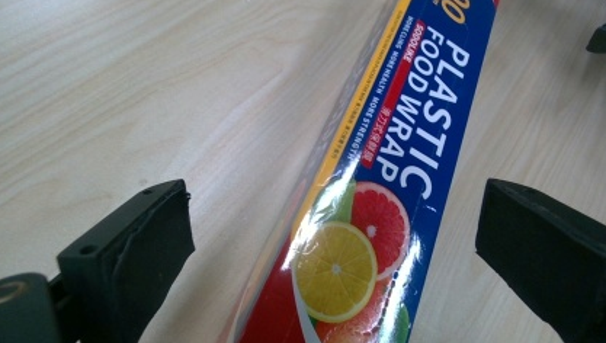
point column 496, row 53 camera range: 23 centimetres
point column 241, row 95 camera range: 17 centimetres
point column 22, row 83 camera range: 14 centimetres
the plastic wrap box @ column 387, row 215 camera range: 12 centimetres
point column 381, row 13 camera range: 22 centimetres
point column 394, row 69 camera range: 14 centimetres
